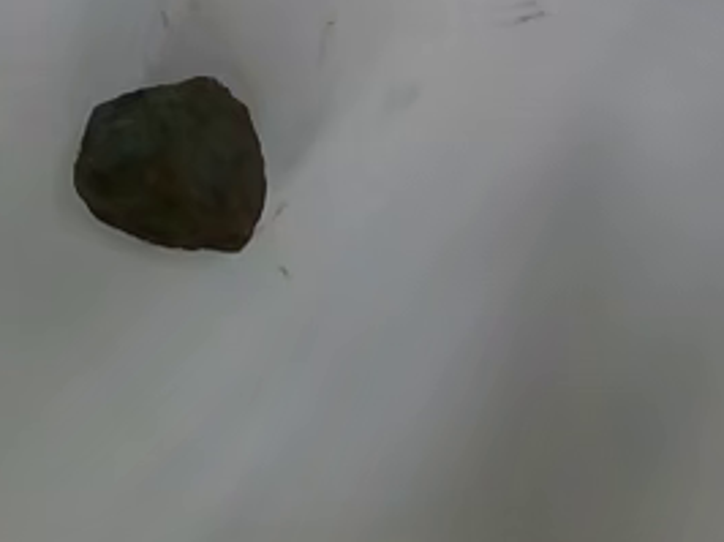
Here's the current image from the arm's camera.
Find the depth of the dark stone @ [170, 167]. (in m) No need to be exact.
0.13 meters
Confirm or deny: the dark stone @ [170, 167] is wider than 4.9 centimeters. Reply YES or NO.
NO
